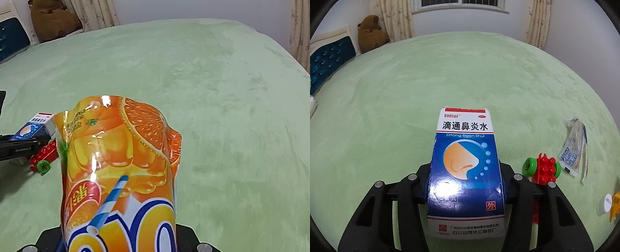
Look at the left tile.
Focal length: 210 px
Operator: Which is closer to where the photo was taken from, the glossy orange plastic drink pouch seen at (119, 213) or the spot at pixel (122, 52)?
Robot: The glossy orange plastic drink pouch seen at (119, 213).
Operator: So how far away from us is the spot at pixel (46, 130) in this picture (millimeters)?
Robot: 323 mm.
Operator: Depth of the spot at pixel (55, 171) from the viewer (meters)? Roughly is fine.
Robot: 0.27 m.
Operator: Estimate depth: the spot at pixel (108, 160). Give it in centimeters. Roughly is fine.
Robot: 8 cm.
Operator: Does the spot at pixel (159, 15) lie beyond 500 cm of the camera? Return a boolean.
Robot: False
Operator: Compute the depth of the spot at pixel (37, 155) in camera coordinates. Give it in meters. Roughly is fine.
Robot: 0.27 m.
